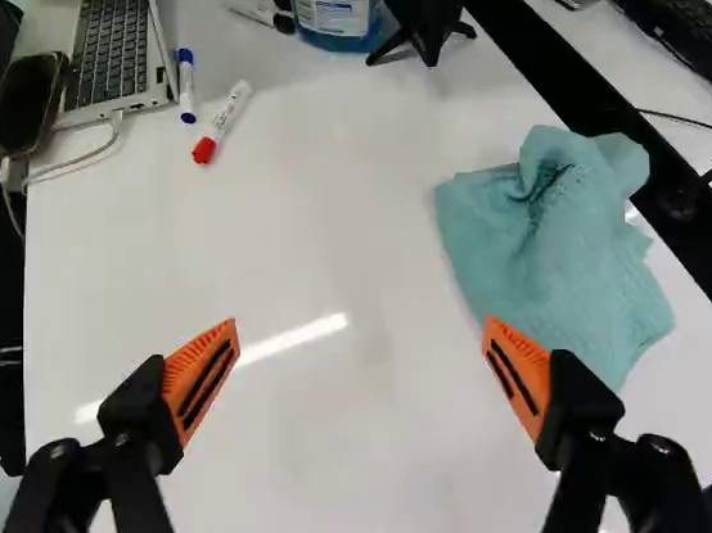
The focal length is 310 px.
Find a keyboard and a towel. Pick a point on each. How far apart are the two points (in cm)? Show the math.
Keyboard: pixel (109, 54), depth ≈ 40.0 cm
Towel: pixel (546, 256), depth ≈ 25.0 cm
Offset across the image ≈ 55.6 cm
Depth offset = 40.0 − 25.0 = 15.0 cm
Straight-line distance = √(offset across the image² + depth offset²) = √(55.6² + 15.0²) = 57.6 cm
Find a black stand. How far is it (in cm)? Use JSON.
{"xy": [404, 35], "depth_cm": 37.1}
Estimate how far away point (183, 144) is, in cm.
35.6
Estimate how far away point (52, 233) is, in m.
0.316
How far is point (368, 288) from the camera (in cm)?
28.7
